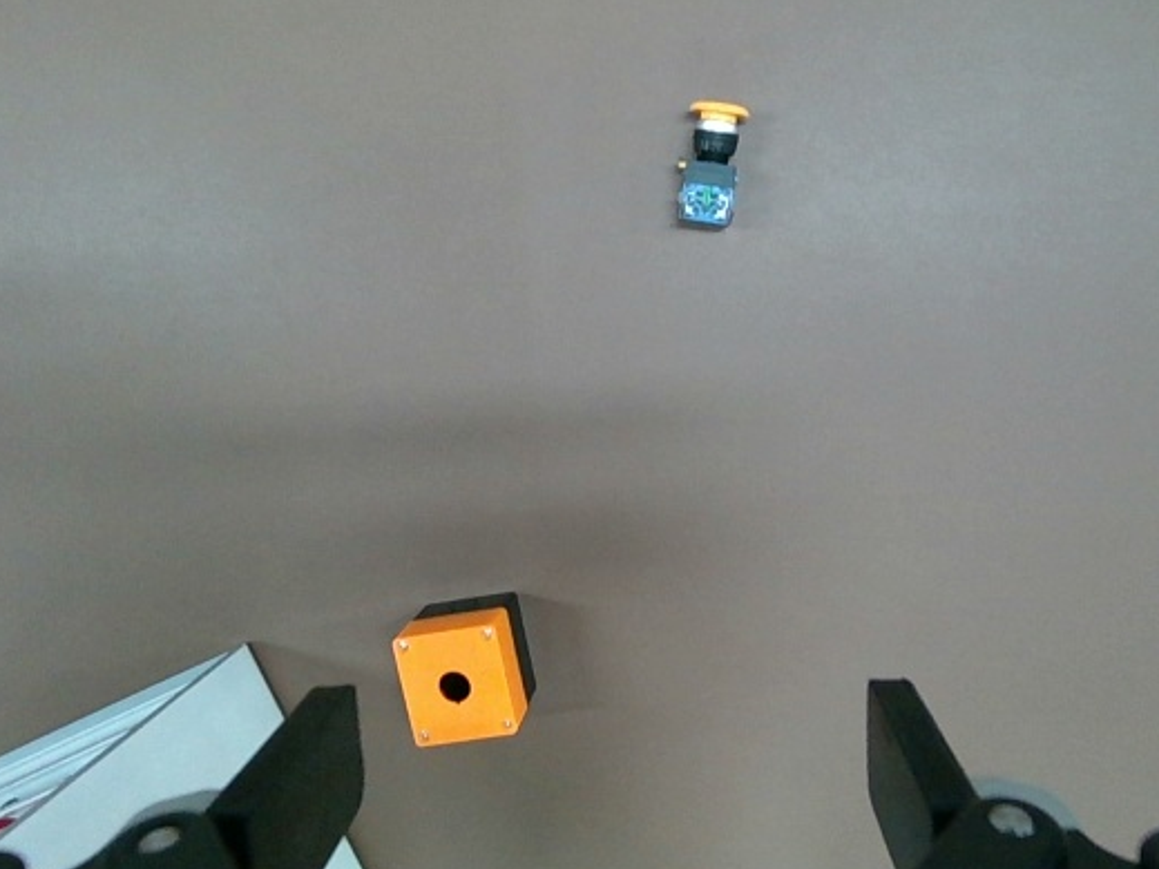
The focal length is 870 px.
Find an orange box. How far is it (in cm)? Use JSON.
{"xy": [465, 660], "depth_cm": 57.3}
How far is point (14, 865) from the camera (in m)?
0.100
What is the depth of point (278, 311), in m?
0.615
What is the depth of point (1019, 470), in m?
0.595
